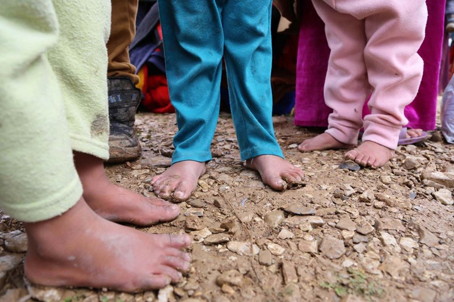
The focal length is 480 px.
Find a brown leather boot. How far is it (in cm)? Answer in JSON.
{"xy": [123, 119], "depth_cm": 88.9}
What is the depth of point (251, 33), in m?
0.746
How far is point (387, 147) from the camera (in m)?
0.884
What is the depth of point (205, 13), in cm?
73.1
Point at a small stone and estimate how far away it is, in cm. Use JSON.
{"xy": [305, 220], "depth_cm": 65.7}
